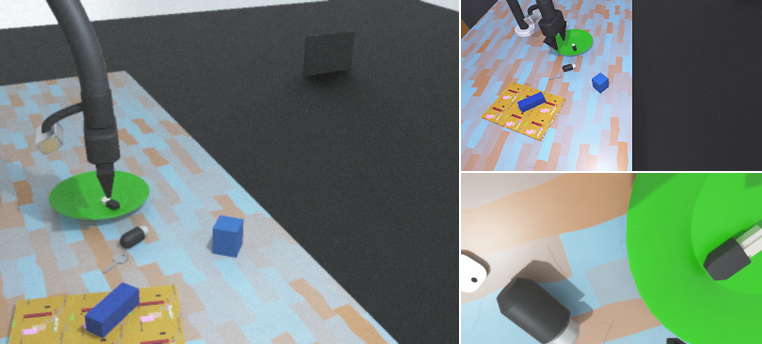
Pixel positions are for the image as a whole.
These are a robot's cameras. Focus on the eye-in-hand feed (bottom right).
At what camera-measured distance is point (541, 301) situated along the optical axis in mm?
175

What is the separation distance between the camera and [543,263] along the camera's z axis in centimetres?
18.6

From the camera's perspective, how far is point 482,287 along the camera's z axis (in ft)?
0.629

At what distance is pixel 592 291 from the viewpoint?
0.195 meters

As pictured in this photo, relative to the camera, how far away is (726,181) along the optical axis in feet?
0.532

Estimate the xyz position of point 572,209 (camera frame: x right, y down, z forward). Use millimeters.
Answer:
(-21, -27, 172)

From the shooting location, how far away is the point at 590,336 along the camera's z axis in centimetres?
21.0

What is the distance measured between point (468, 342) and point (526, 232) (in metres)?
0.088

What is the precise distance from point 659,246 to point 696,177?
0.137 feet

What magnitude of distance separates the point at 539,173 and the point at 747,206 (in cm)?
11.6

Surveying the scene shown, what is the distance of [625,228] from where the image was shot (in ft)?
0.581

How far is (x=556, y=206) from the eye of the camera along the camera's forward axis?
0.561ft

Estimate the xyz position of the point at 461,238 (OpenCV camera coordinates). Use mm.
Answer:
(-83, -11, 178)
